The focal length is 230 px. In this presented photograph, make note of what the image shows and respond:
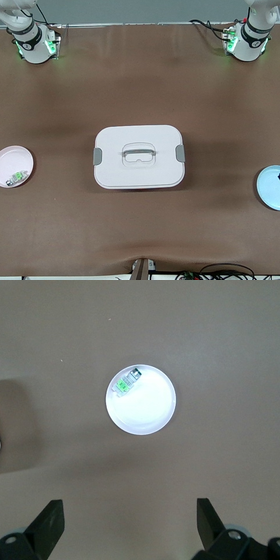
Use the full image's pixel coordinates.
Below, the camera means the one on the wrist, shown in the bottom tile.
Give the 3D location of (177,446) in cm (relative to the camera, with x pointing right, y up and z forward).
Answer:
(10.4, -7.3, 62.2)

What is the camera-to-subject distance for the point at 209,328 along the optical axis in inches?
22.76

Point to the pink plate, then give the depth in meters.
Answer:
(147, 408), 0.610 meters

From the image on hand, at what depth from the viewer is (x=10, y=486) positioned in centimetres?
66.2

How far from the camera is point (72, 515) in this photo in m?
0.664

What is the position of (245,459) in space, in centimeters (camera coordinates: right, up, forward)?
(29.5, -11.1, 61.7)

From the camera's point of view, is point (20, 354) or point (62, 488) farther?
point (62, 488)

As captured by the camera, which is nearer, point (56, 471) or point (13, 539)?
point (13, 539)

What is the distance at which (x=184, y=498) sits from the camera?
25.22 inches

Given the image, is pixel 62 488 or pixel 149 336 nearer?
pixel 149 336

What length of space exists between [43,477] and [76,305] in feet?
1.579

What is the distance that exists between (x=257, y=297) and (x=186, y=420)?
1.186 feet

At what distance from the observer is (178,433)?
24.29 inches

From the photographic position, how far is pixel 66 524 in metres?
0.668

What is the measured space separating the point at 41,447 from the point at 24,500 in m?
0.172

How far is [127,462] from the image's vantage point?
635 millimetres

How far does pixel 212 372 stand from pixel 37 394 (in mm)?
478

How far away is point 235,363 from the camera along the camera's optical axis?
0.586 m
